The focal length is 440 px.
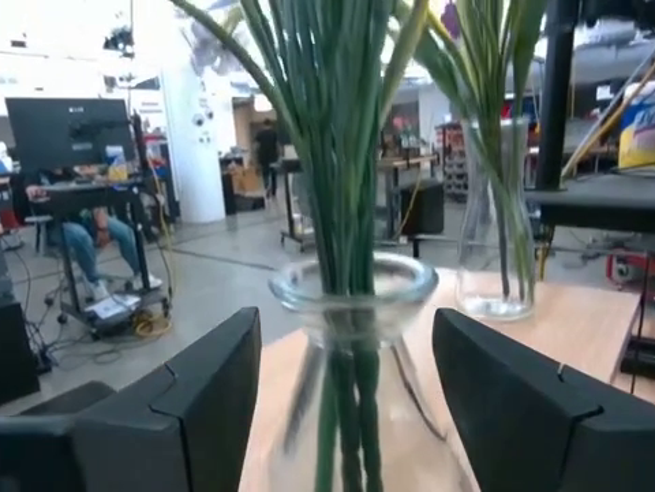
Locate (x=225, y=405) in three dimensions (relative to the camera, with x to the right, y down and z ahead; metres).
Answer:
(-0.018, 0.027, 0.075)

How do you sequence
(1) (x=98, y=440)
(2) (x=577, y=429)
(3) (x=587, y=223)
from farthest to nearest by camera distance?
(3) (x=587, y=223)
(2) (x=577, y=429)
(1) (x=98, y=440)

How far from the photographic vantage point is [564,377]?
71mm

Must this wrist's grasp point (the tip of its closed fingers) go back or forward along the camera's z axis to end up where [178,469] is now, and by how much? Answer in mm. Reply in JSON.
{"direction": "back", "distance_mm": 54}

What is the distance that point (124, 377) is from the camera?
205.1cm

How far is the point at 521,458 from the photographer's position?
0.233ft

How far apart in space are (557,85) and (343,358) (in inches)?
34.38

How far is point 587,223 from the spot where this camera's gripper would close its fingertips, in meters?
0.863

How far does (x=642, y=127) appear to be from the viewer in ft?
3.339

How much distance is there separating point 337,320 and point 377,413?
0.033 metres

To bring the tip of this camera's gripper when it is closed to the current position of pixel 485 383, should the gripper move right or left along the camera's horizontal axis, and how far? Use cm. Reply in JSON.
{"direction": "right", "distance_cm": 2.4}

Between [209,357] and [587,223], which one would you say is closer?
[209,357]

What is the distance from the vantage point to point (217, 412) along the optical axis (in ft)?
0.232

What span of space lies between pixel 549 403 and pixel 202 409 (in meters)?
0.050

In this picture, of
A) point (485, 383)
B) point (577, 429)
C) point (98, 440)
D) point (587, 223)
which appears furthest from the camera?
point (587, 223)

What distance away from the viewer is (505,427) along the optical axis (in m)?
0.076

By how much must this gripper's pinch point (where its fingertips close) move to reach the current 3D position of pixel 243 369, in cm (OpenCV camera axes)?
(-2.2, 0.4, -2.3)

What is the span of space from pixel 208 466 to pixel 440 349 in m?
0.057

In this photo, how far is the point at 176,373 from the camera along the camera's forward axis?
6.9 cm

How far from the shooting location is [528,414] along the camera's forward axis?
69mm

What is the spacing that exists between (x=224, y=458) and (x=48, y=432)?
4.8cm

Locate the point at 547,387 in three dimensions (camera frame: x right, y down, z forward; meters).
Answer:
(0.033, 0.021, 0.067)

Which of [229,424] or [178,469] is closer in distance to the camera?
[178,469]

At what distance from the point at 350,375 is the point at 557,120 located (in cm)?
87.2

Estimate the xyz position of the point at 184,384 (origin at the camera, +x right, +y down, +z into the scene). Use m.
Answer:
(-0.022, 0.021, 0.066)

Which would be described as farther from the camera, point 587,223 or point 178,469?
point 587,223

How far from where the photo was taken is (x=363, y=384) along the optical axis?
0.447 ft
